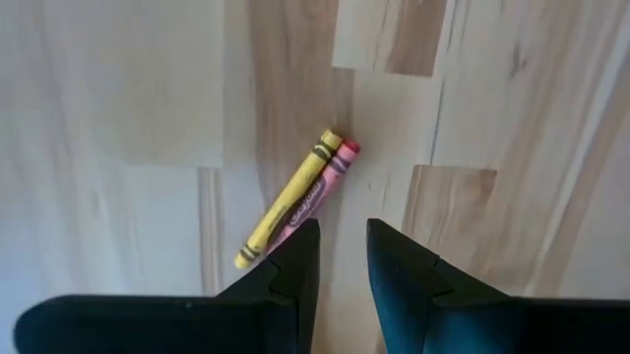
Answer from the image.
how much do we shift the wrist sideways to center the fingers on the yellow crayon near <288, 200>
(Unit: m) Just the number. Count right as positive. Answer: -0.023
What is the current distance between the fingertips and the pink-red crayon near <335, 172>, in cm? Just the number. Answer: 4.0
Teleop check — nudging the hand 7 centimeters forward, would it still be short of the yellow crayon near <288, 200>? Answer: no
